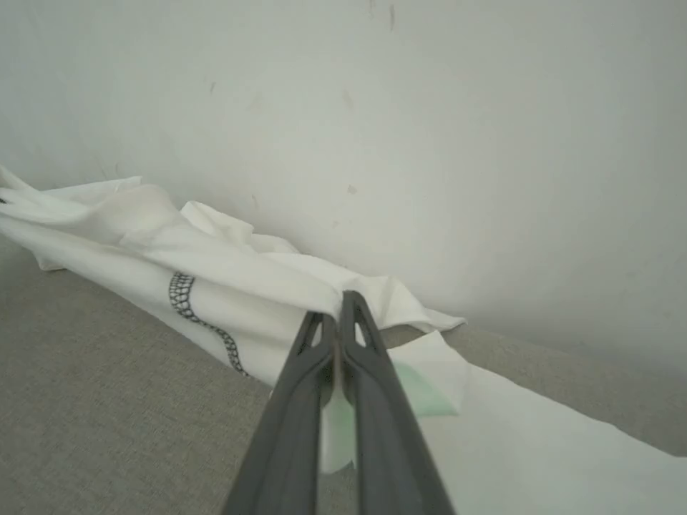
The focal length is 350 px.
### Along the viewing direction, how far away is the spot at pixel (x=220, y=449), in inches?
8.3 inches.

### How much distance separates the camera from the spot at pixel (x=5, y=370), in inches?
9.4 inches.

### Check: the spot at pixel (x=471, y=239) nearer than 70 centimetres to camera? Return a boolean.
True

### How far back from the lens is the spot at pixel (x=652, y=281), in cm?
31.0 centimetres.

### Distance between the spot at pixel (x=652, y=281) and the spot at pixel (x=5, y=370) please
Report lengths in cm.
52.6 centimetres.

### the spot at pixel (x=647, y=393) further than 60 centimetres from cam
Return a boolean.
False

